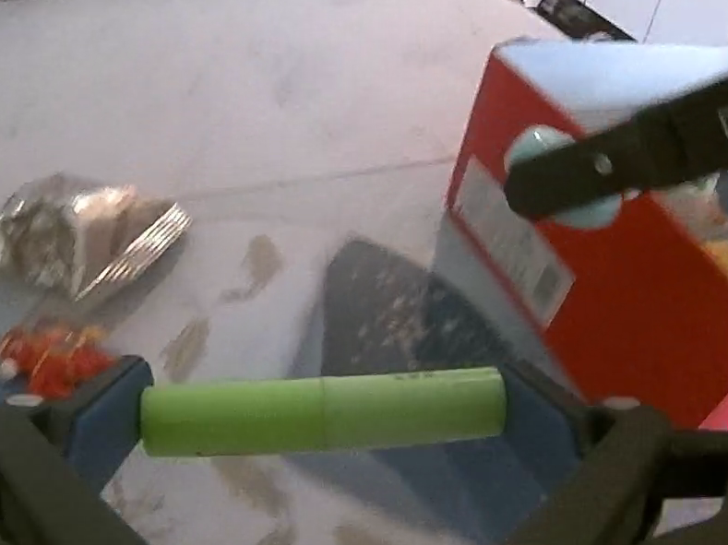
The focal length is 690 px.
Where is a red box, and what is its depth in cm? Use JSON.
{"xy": [632, 305], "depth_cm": 26.2}
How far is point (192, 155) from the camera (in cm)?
39.6
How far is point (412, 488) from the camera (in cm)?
25.3
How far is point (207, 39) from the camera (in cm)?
50.8
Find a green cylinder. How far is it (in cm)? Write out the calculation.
Position in the image: (437, 406)
Edge pixels: (140, 423), (505, 404)
Span in pixels = sqrt((505 - 140)^2 + (423 - 404)^2) = 365 px
Physical span ≈ 6.9 cm
Depth = focal length * physical span / span in pixels = 690 * 6.9 / 365 = 13.0 cm
